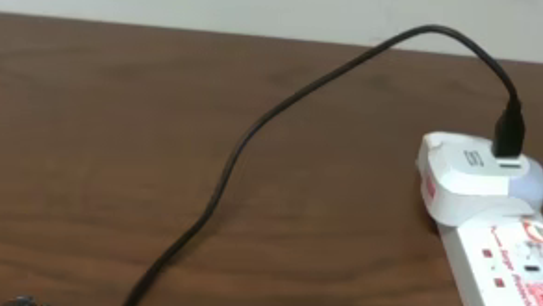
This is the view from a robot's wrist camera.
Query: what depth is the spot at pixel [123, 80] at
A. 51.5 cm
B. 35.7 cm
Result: A. 51.5 cm
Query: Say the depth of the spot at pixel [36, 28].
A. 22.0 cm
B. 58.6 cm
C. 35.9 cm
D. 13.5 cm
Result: B. 58.6 cm
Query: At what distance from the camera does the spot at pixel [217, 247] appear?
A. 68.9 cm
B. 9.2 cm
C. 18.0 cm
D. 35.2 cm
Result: D. 35.2 cm
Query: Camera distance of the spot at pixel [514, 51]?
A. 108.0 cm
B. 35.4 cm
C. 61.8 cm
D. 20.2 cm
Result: C. 61.8 cm
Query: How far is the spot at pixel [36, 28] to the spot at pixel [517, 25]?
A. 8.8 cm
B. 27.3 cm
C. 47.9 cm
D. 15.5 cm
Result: C. 47.9 cm
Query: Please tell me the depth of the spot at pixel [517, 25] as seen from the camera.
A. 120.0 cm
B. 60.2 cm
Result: B. 60.2 cm
